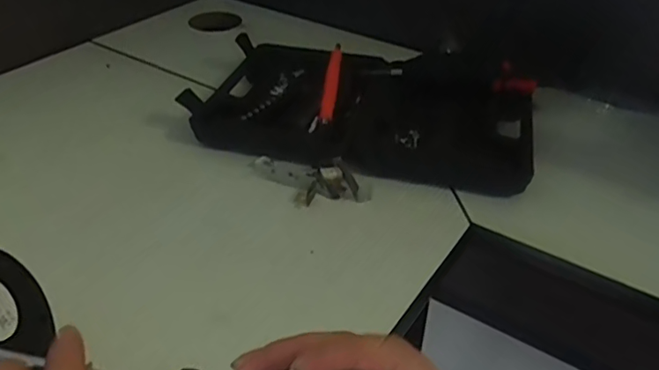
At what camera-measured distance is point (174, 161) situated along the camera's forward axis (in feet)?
1.814

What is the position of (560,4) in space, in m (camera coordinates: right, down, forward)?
(0.257, -0.200, 0.625)

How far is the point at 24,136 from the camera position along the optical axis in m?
0.605

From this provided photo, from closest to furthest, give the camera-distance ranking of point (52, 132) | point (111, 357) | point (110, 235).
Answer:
point (111, 357), point (110, 235), point (52, 132)

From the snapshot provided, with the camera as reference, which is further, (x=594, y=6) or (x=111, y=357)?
(x=594, y=6)

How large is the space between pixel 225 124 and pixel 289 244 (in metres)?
0.180

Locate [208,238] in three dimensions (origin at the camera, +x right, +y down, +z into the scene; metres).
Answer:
(-0.100, 0.044, 0.464)

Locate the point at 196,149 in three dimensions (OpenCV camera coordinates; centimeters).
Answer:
(-13.7, -3.7, 57.6)

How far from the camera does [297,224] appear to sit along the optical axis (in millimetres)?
486

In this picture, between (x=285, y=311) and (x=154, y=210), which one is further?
(x=154, y=210)

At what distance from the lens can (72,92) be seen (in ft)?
2.234

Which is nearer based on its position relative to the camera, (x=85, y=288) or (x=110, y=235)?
(x=85, y=288)

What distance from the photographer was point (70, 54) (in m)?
0.772

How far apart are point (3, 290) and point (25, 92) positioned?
0.464 metres

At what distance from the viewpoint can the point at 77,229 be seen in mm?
483

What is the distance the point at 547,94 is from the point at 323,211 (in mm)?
297

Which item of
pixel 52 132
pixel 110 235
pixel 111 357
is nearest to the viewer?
pixel 111 357

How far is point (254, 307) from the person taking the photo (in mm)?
412

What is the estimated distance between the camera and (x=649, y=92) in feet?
1.921

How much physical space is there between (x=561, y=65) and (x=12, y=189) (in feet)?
2.041

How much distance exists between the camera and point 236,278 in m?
0.429

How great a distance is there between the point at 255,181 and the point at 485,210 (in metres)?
0.212

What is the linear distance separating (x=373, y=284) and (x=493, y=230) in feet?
0.402
